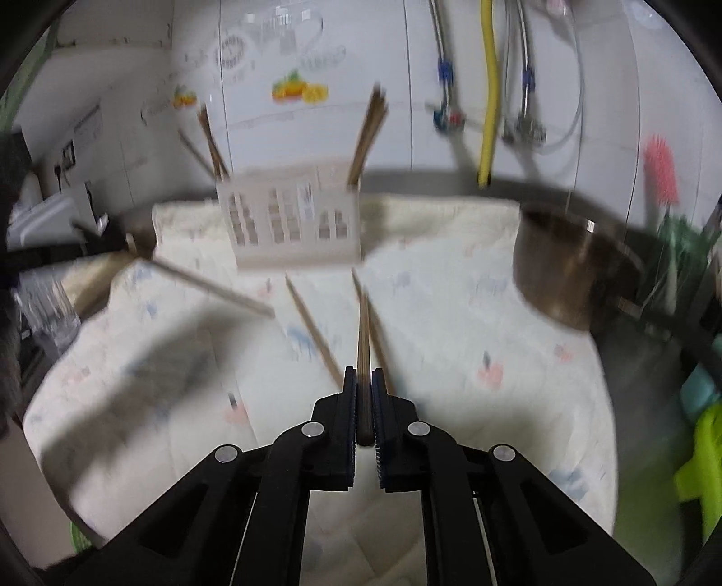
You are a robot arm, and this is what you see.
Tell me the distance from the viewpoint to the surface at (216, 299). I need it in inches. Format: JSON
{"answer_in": 13.2}
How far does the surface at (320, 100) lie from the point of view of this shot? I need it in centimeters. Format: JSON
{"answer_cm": 36.1}
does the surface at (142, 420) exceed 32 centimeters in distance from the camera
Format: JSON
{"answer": false}
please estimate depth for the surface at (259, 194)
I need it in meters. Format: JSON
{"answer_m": 0.313}
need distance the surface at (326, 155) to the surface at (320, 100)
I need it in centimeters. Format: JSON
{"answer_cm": 10.2}
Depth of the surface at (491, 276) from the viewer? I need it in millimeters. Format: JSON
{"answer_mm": 340}
